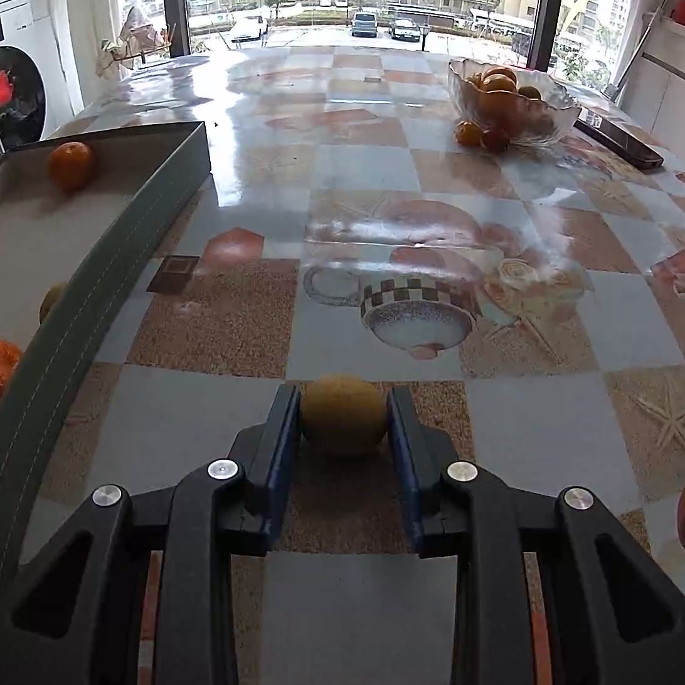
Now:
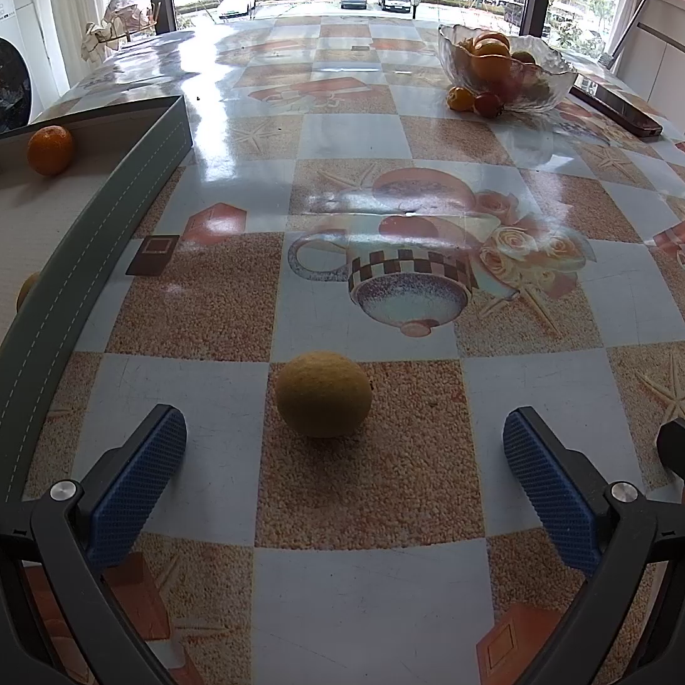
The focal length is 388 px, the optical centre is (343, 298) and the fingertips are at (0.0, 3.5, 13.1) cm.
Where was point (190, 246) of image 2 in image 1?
[209, 267]
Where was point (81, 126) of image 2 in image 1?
[102, 144]
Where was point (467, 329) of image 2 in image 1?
[471, 353]
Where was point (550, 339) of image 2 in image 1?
[549, 363]
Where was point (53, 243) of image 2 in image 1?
[76, 257]
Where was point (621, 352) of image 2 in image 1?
[616, 376]
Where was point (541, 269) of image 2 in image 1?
[541, 298]
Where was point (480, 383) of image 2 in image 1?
[482, 403]
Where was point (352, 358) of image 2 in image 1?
[365, 379]
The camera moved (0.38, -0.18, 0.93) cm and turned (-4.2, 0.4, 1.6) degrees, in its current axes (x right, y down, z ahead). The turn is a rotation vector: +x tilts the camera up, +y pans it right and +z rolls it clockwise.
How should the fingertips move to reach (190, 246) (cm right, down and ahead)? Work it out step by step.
In image 1: (209, 267)
Lens distortion: too large to triangulate
Depth by eye ≈ 16.1 cm
Right of the camera ≈ -6.8 cm
Down from the camera ≈ -2.3 cm
Offset = (right, down, depth) − fingertips = (-6.8, -2.3, 16.1) − (0.0, 3.5, 13.1) = (-6.8, -5.8, 3.0) cm
Between the fingers? no
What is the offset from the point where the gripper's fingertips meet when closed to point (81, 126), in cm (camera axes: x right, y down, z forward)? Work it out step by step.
In image 1: (102, 144)
Lens distortion: too large to triangulate
Depth by eye ≈ 20.2 cm
Right of the camera ≈ -18.1 cm
Down from the camera ≈ -11.9 cm
Offset = (right, down, depth) − fingertips = (-18.1, -11.9, 20.2) − (0.0, 3.5, 13.1) = (-18.1, -15.4, 7.1) cm
Between the fingers? no
